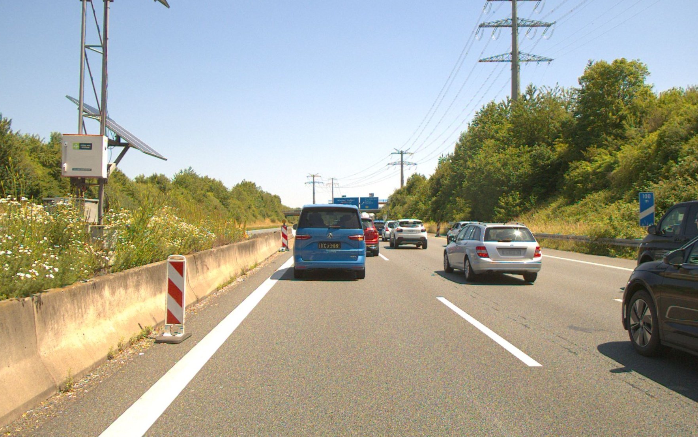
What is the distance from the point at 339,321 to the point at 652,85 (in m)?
51.4

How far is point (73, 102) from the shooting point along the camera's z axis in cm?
1009

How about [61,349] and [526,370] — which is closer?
[61,349]

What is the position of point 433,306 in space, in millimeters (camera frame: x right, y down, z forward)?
(1504, 1487, 11276)

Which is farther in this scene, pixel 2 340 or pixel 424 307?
pixel 424 307

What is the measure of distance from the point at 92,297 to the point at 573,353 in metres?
5.41

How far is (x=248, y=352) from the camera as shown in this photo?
7.31 metres

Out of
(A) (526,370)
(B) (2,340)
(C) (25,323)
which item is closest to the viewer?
(B) (2,340)

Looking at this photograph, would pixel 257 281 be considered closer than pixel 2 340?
No

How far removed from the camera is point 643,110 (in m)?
49.6

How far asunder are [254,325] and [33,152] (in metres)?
64.9

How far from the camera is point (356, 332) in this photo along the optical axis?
8.58m

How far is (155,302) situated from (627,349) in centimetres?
610

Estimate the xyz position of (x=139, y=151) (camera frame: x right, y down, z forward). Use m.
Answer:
(-3.35, -1.02, 10.17)

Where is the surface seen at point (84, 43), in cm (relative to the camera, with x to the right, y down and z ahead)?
(-400, -251, 962)

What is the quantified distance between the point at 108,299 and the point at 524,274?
11.4m

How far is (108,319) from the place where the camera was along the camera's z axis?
23.7ft

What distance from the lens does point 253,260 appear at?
20.2 m

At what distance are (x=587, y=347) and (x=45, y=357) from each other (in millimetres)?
5973

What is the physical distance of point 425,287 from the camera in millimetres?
14553

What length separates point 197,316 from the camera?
9.93 metres

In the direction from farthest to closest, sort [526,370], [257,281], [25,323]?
[257,281] → [526,370] → [25,323]

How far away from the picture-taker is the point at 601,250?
30.0m
